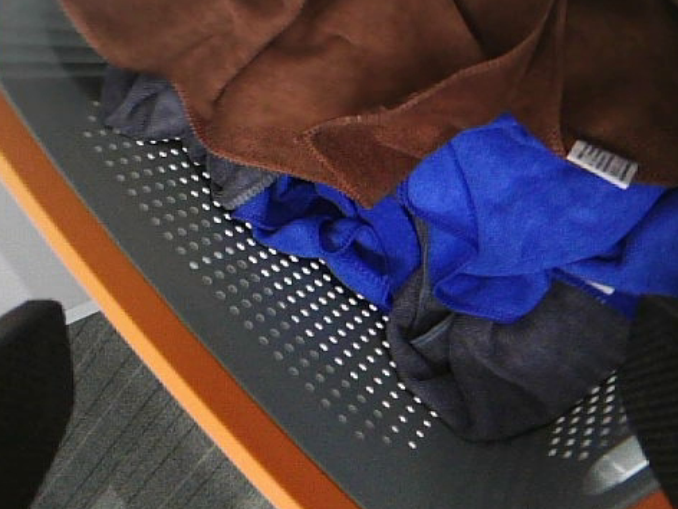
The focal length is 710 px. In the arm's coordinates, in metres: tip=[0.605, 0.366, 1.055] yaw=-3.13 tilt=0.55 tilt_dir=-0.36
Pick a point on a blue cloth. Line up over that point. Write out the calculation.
Blue cloth: pixel (522, 207)
Spot straight below the gripper: (588, 164)
Error right in the image ~ -0.033 m
Error up in the image ~ -0.029 m
Image right, in the arm's axes = (cos(yaw), sin(yaw)) = (cos(-3.13), sin(-3.13)) = (-1.000, -0.012)
Image up, in the arm's axes = (-sin(yaw), cos(yaw)) = (0.012, -1.000)
Move = error right * image right + error up * image up = -0.033 * (-1.000, -0.012) + (-0.029) * (0.012, -1.000) = (0.033, 0.029) m
Target = tip + move = (0.605, 0.366) + (0.033, 0.029) = (0.638, 0.395) m
Distance to move = sqrt(0.033**2 + 0.029**2) = 0.044 m
Lined up before moving (within 0.02 m)? 0.044 >= 0.02, so no
